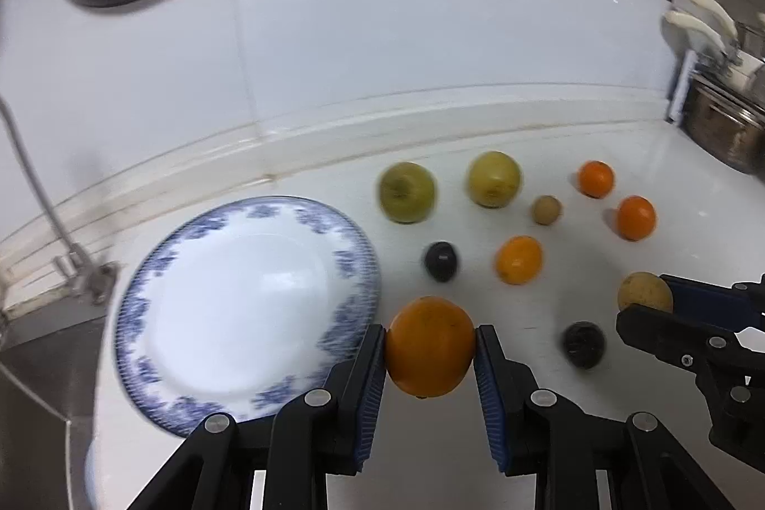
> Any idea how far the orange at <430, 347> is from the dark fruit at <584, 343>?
0.122 m
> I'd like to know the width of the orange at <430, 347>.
0.029 m
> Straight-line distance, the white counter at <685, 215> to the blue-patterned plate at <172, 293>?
0.514 m
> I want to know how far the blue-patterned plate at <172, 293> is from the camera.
0.213 m
